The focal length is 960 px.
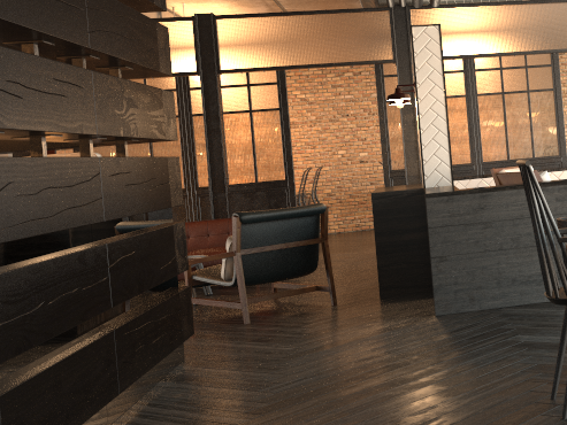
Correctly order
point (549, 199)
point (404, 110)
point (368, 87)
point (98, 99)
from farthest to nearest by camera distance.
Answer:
point (368, 87) > point (404, 110) > point (549, 199) > point (98, 99)

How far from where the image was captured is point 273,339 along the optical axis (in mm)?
6603

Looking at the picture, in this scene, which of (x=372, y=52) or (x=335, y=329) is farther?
(x=372, y=52)

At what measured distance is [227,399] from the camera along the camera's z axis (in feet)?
16.7

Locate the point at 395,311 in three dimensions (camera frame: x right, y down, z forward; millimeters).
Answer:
(757, 709, 7014)

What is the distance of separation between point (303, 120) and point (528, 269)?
370 inches

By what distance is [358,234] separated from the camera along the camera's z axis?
48.4 feet

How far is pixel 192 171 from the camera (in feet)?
39.4

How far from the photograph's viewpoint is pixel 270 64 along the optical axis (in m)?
10.8

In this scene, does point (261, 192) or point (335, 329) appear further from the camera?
point (261, 192)

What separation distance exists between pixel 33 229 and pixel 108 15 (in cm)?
147

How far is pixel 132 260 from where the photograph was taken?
5239 mm

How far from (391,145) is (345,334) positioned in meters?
5.67

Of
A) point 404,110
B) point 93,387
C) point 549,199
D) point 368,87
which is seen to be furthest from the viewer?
point 368,87

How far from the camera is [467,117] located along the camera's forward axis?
11620mm

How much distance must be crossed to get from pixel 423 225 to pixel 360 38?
360 cm

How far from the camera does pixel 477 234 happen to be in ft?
21.3

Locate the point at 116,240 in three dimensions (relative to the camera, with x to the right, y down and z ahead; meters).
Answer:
(-0.70, 0.12, 5.01)

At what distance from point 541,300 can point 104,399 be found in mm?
2969

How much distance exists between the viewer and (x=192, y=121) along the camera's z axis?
12010 millimetres

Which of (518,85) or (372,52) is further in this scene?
(518,85)

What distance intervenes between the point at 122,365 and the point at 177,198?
1477 millimetres

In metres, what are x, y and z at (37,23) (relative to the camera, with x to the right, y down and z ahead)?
(-0.88, -0.73, 4.23)
